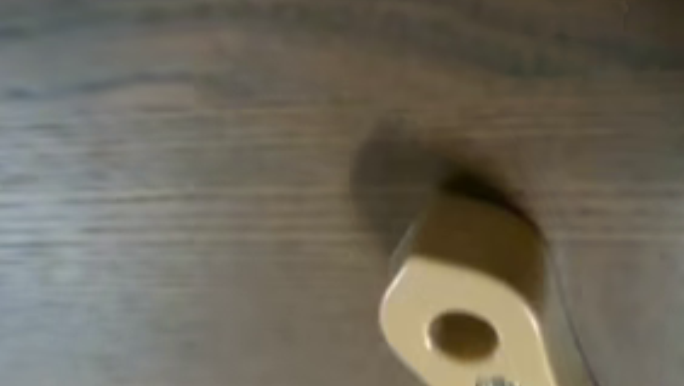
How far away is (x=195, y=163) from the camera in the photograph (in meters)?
0.13

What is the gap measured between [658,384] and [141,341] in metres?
0.10

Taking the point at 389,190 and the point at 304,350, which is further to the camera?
the point at 304,350

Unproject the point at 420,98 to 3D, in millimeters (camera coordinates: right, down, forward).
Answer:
(11, -13, 112)

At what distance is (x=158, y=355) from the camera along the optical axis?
0.17 metres

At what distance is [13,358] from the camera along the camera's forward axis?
7.15 inches

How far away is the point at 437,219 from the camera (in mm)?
117

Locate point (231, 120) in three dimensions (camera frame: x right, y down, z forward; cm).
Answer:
(-1.6, -1.1, 12.5)

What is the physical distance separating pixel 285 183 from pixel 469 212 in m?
0.03

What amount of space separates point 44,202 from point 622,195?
0.10m

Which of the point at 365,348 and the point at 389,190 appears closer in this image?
the point at 389,190

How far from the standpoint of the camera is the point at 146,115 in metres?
0.13

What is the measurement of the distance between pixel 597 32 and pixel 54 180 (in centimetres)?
9.5

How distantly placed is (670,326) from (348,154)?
5.9cm

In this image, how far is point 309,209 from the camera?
13.1cm

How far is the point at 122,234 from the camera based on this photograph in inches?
5.82

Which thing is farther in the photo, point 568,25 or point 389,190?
point 389,190

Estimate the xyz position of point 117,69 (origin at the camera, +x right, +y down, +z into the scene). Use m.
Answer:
(-0.032, -0.018, 0.126)

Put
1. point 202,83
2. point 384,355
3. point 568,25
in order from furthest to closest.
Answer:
point 384,355 → point 202,83 → point 568,25

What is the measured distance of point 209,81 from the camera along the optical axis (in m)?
0.12

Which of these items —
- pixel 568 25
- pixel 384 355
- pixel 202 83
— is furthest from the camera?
pixel 384 355

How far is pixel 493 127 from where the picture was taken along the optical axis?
11.1 cm

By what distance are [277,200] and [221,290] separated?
2.6 centimetres
